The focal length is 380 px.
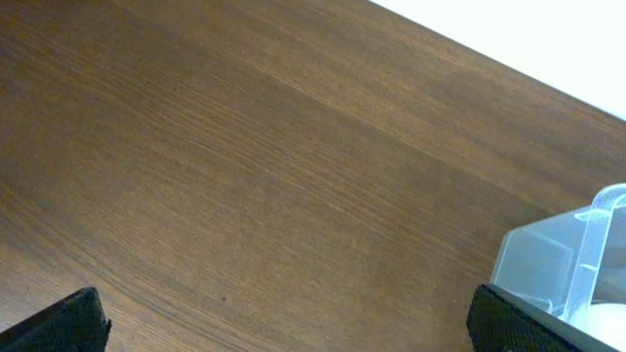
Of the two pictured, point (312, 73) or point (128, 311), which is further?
point (312, 73)

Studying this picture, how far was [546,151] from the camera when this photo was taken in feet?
1.463

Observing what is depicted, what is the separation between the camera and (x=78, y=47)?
401 millimetres

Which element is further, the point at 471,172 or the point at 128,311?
the point at 471,172

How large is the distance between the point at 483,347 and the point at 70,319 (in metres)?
0.094

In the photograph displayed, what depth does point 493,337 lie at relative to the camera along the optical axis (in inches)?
3.47

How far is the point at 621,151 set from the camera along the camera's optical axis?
458 mm

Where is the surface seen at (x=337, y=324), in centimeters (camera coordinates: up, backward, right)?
(-14.3, -37.3, 2.3)

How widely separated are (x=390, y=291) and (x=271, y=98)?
237 mm

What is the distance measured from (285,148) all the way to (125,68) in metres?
0.196

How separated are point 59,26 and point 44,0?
39 mm

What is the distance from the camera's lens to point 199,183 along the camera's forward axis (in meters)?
0.386

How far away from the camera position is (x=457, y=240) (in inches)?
16.07

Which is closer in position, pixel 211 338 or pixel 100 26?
pixel 211 338

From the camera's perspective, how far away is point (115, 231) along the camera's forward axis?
0.364 m

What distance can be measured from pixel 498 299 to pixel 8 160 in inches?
17.60

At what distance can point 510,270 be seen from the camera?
0.393 m

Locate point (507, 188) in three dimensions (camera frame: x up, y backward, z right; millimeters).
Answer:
(-14, -429, 213)

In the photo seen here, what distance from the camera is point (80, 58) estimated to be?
39.9 centimetres

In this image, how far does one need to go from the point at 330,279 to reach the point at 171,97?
0.832 ft

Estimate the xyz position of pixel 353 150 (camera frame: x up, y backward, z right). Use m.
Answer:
(0.028, -0.416, 0.043)
